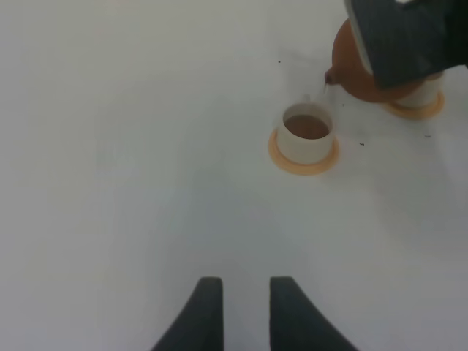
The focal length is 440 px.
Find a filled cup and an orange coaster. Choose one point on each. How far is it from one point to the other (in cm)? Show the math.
Filled cup: at (307, 127), depth ≈ 39.2 cm
Orange coaster: at (303, 163), depth ≈ 39.1 cm
Gap in the image plane ≈ 3.2 cm
Depth gap = 39.2 − 39.1 = 0.1 cm
Straight-line distance = √(gap in the image plane² + depth gap²) = √(3.2² + 0.1²) = 3.2 cm
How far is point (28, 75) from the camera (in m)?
0.47
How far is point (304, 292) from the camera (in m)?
0.33
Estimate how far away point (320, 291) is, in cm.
32.8
